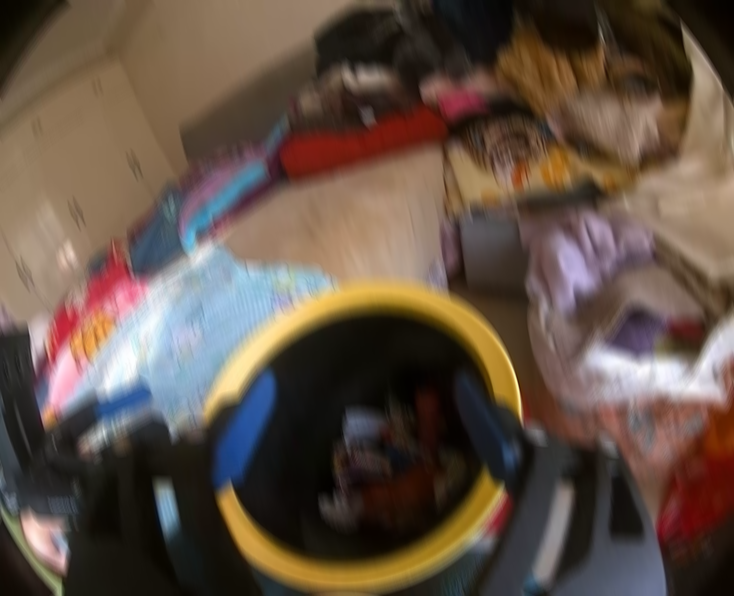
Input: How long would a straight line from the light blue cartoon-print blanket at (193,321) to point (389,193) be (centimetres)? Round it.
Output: 45 cm
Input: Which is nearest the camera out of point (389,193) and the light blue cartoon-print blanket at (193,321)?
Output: the light blue cartoon-print blanket at (193,321)
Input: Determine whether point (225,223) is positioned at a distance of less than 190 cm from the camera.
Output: yep
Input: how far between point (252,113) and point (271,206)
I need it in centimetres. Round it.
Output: 118 cm
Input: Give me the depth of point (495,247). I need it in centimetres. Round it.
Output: 67 cm
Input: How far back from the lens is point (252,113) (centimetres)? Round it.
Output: 136 cm
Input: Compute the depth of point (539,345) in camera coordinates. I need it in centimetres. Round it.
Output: 34 cm
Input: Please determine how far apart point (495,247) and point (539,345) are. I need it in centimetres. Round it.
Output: 40 cm
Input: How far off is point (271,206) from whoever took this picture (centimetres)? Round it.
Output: 73 cm
